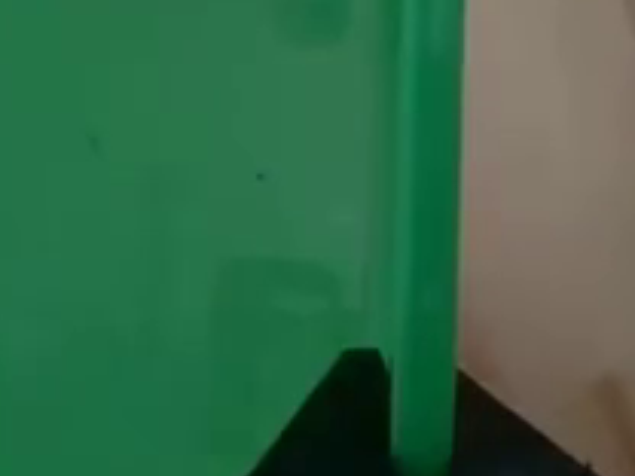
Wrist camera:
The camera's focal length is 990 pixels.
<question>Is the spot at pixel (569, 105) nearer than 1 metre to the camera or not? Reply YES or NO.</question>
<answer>YES</answer>
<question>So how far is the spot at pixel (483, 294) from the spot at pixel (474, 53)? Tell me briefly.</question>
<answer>Roughly 0.104 metres in a straight line.</answer>
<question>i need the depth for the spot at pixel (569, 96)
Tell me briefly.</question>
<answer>About 0.407 metres.</answer>
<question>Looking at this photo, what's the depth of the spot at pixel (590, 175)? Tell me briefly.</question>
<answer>I'd estimate 0.403 metres.</answer>
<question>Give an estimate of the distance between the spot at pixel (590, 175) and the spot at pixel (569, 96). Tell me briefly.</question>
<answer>I'd say 0.034 metres.</answer>
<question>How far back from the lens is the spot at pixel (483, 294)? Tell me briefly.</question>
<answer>Approximately 0.424 metres.</answer>
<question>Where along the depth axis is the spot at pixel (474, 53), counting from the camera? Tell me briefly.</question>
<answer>0.425 metres from the camera.</answer>
